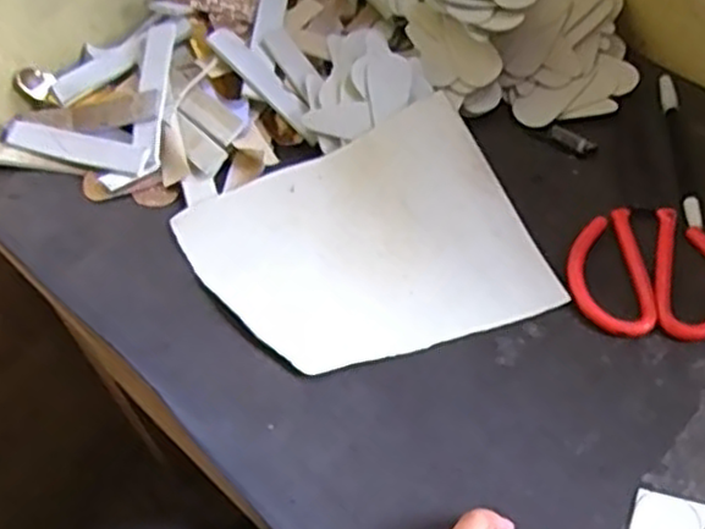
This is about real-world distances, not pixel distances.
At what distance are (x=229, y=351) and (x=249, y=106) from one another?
0.20m

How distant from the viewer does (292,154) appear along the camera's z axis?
0.54 m

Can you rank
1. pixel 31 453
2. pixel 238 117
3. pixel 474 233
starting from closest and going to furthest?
pixel 474 233 < pixel 238 117 < pixel 31 453

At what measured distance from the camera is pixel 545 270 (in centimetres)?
46.9

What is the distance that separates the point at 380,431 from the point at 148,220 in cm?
21.3

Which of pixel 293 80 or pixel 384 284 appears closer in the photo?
pixel 384 284

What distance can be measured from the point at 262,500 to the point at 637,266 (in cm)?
26.5

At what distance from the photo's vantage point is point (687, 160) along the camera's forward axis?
518 mm

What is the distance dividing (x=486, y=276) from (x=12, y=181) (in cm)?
32.9

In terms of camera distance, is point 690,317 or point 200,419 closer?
point 200,419

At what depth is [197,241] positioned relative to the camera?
49.1 centimetres

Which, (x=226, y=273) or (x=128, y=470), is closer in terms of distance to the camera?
(x=226, y=273)

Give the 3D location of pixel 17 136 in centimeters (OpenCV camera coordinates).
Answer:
(-23.1, -8.8, 54.9)

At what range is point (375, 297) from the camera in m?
0.45

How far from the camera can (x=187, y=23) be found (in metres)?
0.57

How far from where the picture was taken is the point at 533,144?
0.54 metres

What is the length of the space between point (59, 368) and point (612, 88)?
0.56m

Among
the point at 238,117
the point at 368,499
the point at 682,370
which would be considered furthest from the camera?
the point at 238,117

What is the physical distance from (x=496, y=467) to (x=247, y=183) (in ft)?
0.81

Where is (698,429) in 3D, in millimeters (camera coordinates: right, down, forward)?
(190, 91, 407)

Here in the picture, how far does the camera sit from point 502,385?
424 mm

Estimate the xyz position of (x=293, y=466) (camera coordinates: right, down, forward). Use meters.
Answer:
(-0.029, 0.103, 0.387)

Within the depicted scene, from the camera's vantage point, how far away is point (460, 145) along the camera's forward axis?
505mm
